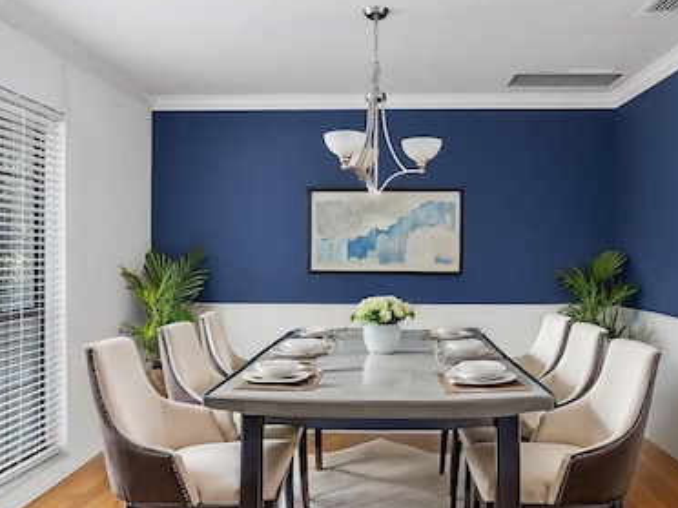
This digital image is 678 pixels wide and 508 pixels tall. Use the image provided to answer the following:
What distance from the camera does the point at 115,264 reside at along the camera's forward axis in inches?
205

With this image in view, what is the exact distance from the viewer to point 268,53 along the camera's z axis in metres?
4.55

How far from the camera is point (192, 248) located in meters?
5.98

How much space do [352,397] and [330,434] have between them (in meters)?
2.98

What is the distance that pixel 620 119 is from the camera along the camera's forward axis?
5621mm

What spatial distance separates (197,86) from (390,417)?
3.83 m

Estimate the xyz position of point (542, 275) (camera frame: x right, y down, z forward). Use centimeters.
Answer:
(164, 18, 578)

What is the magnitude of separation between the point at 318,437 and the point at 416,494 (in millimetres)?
765

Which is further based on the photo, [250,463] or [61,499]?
[61,499]

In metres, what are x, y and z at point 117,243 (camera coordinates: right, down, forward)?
(-1.57, -0.08, 5.27)

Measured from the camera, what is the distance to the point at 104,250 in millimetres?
5022

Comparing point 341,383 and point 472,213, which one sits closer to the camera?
point 341,383

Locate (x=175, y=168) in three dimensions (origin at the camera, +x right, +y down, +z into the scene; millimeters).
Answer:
(-1325, -700, 6011)

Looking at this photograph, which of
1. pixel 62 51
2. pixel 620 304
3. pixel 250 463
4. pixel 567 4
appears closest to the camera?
pixel 250 463

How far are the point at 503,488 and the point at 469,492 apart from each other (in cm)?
77

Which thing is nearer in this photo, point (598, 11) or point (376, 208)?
point (598, 11)

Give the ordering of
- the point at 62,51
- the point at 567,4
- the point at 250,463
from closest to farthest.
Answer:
the point at 250,463, the point at 567,4, the point at 62,51

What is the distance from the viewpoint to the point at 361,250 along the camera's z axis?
5.87 metres

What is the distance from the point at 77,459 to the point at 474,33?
346cm

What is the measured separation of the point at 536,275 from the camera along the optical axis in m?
5.78

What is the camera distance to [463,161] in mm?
5821

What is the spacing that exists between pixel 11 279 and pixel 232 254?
7.44 feet

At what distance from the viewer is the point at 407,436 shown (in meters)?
5.16
